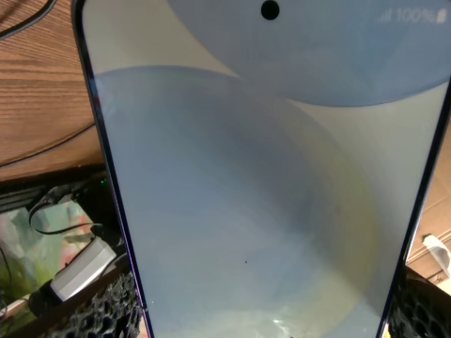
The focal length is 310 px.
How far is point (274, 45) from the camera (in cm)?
6.2
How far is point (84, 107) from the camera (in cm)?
37.8
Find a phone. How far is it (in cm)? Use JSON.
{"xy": [270, 188], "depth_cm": 7.7}
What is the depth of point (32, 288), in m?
1.320
